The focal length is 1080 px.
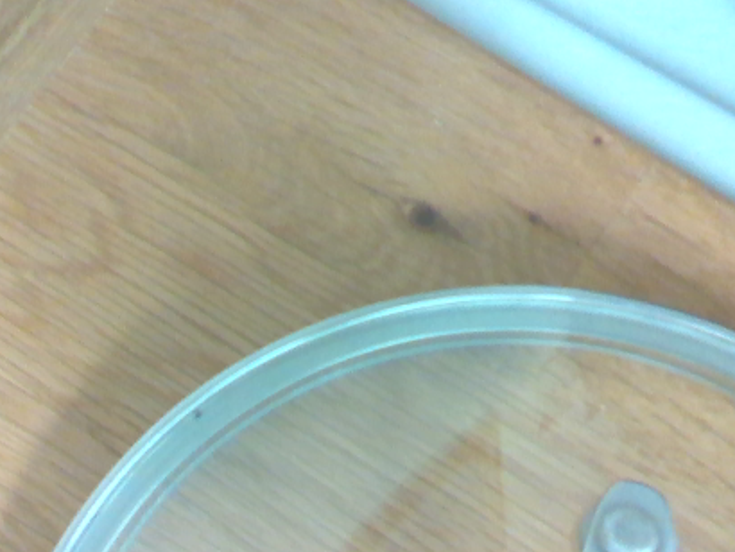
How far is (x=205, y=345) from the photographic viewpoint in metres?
0.20

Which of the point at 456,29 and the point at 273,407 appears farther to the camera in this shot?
the point at 456,29

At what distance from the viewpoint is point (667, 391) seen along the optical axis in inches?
7.41

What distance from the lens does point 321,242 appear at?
0.20 m

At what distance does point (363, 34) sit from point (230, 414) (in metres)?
0.08

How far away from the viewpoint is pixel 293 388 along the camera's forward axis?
0.19m

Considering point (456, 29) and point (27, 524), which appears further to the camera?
point (456, 29)

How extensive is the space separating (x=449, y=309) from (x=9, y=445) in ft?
0.27

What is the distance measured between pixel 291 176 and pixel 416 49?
3.4 cm

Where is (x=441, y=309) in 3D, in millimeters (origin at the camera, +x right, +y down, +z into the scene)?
(13, 6, 184)

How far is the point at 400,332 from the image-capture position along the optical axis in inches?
7.37

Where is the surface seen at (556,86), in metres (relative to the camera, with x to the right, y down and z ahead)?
(0.037, -0.037, 0.220)

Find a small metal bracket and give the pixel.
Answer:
(628, 545)

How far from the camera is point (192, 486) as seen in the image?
18.9 centimetres

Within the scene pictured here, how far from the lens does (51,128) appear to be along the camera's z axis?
0.21 meters

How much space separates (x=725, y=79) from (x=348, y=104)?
2.90 inches

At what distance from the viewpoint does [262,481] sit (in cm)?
19.0
